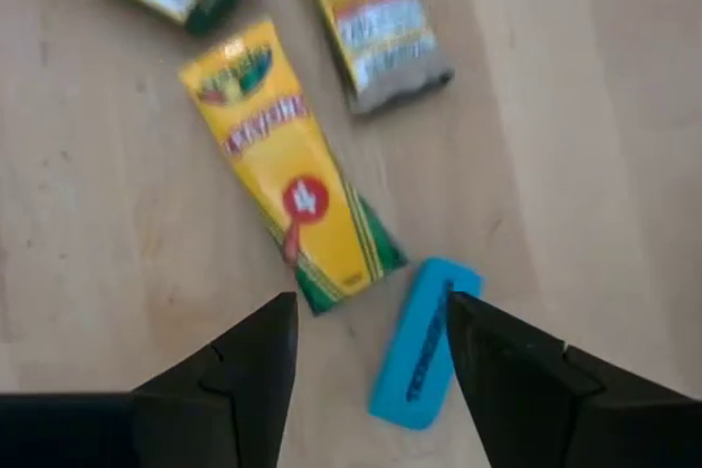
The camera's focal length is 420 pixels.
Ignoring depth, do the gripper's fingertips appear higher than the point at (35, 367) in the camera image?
yes

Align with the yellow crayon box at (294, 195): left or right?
left

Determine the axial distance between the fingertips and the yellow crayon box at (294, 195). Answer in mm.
34

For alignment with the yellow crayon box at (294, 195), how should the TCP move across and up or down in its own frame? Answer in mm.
left by 22 / up by 20

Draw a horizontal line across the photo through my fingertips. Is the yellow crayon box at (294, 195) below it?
no

